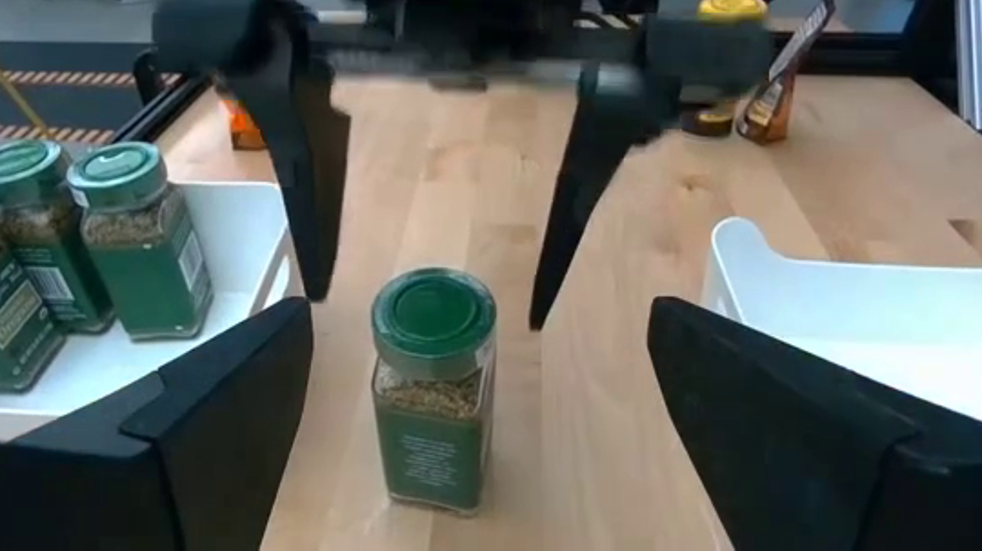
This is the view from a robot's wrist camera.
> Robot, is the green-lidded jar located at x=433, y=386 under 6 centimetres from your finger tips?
No
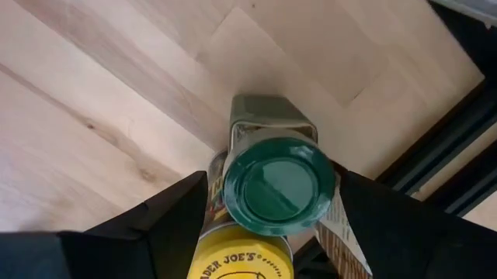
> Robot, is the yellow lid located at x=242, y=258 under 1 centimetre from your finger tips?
No
